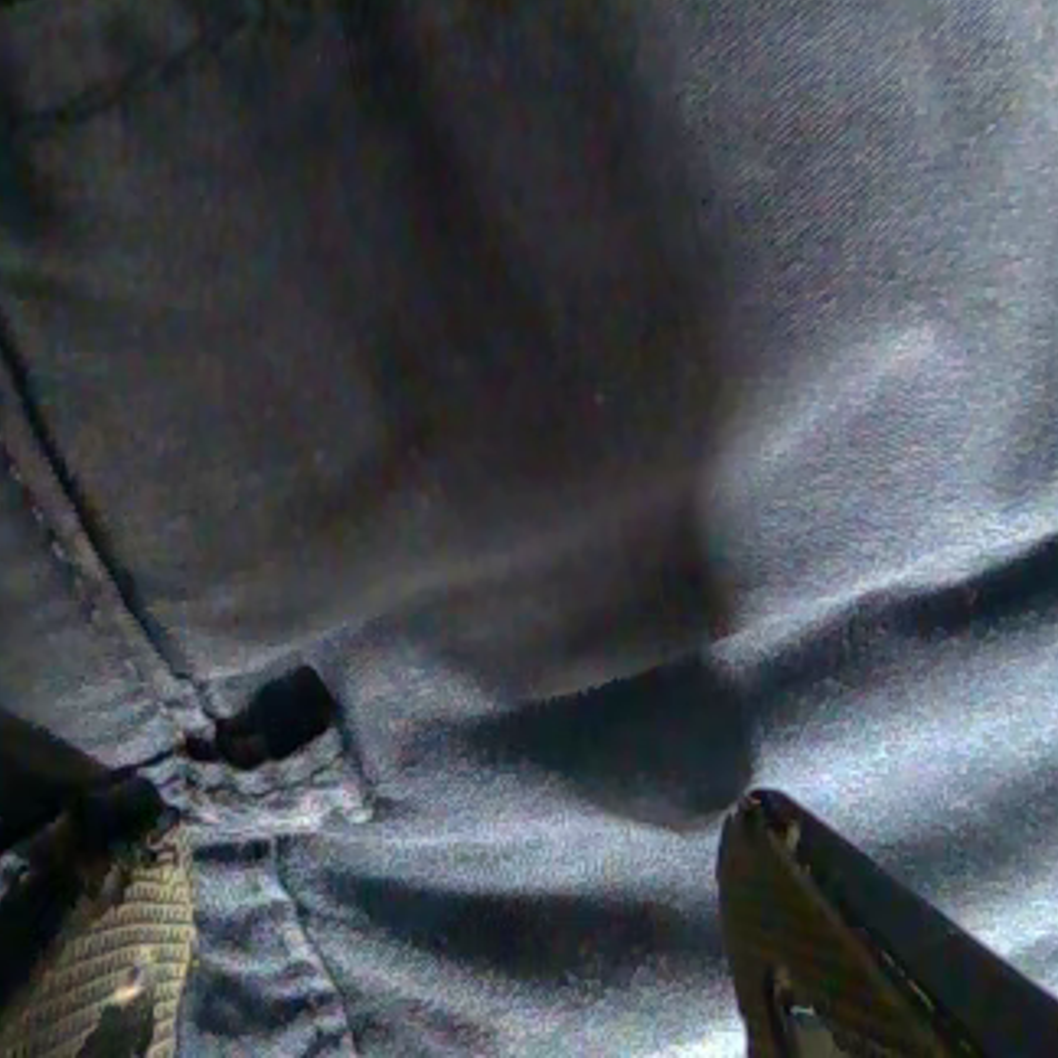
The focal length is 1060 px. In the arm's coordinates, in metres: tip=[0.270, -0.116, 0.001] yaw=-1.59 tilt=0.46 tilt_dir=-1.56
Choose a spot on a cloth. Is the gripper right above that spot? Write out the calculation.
Cloth: pixel (357, 305)
Spot straight below the gripper: (401, 779)
Gap right in the picture ~ -0.003 m
Gap up in the picture ~ 0.048 m
Picture right, in the arm's axes = (cos(yaw), sin(yaw)) = (cos(-1.59), sin(-1.59)) = (-0.019, -1.000)
Picture up, in the arm's axes = (-sin(yaw), cos(yaw)) = (1.000, -0.019)
Move = gap right * picture right + gap up * picture up = -0.003 * (-0.019, -1.000) + 0.048 * (1.000, -0.019) = (0.048, 0.002) m
New position = tip + move = (0.270, -0.116) + (0.048, 0.002) = (0.318, -0.114) m
Distance to move = sqrt(0.048**2 + 0.002**2) = 0.048 m
Lined up (within 0.02 m)? 0.048 >= 0.02, so no
